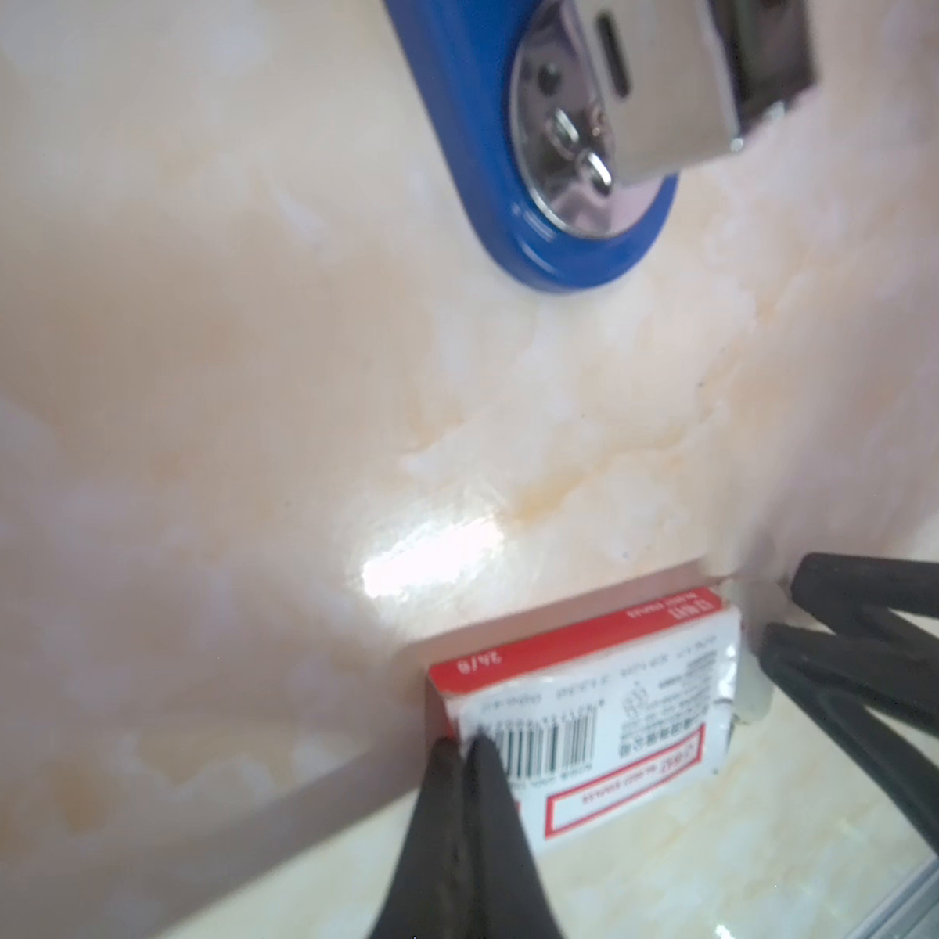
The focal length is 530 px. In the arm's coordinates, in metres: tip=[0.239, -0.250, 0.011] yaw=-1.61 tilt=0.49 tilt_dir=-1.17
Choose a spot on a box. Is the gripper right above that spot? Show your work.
Box: pixel (591, 714)
Where the gripper would land: (442, 747)
Gap right in the image ≈ 0.025 m
Gap up in the image ≈ 0.007 m
Image right, in the arm's axes = (cos(yaw), sin(yaw)) = (cos(-1.61), sin(-1.61)) = (-0.039, -0.999)
Image up, in the arm's axes = (-sin(yaw), cos(yaw)) = (0.999, -0.039)
Move = gap right · image right + gap up · image up = 0.025 · (-0.039, -0.999) + 0.007 · (0.999, -0.039) = (0.006, -0.025) m
New position = tip + move = (0.239, -0.250) + (0.006, -0.025) = (0.245, -0.275) m
Distance to move = √(0.006² + (-0.025)²) = 0.026 m
Lined up (within 0.02 m)? 0.026 ≥ 0.02, so no
